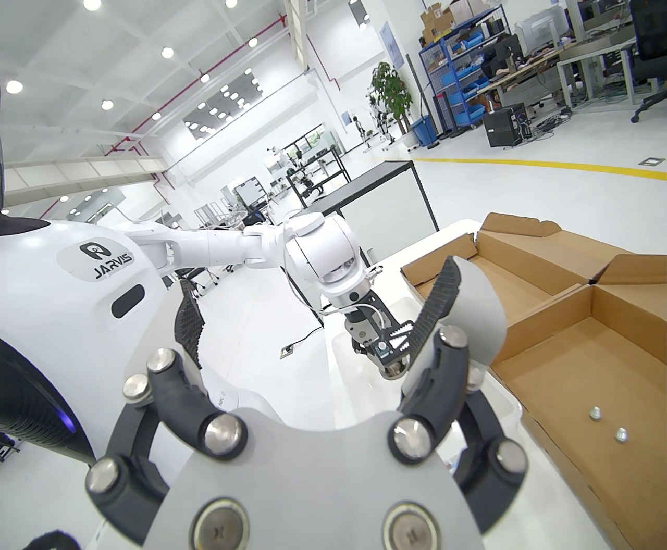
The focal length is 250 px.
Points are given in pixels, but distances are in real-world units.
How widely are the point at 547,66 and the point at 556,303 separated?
4.296 meters

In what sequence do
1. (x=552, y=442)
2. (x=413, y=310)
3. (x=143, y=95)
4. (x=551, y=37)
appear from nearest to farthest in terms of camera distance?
1. (x=552, y=442)
2. (x=413, y=310)
3. (x=551, y=37)
4. (x=143, y=95)

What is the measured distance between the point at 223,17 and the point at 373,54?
3.131 meters

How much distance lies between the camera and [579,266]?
0.419 m

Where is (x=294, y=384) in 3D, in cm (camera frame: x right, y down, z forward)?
(-18.0, 76.4, 162.9)

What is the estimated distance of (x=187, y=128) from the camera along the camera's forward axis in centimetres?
596.7

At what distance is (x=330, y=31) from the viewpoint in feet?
17.309

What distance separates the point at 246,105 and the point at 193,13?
2239 millimetres

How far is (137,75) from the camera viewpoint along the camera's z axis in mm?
4320

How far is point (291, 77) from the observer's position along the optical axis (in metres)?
5.773

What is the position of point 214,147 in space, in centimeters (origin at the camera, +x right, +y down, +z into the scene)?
(-256.8, -286.2, 602.3)

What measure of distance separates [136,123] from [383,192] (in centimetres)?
707.2

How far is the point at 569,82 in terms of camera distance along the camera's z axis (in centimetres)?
274.7

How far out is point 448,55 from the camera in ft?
11.539

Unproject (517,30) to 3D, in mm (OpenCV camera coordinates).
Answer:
(2403, -2873, 2725)

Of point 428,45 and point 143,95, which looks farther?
point 143,95

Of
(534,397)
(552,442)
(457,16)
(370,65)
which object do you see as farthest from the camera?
(370,65)

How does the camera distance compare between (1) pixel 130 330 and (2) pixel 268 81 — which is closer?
(1) pixel 130 330

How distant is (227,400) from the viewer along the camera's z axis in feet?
1.429

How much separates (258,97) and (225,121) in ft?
3.162

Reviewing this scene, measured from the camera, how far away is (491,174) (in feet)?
8.633

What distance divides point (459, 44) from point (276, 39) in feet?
12.914

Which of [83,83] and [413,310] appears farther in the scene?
[83,83]
